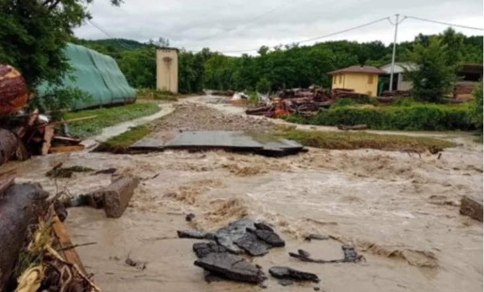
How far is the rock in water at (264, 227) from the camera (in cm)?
534.4
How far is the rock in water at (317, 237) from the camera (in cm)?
532.4
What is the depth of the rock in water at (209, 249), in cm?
466.0
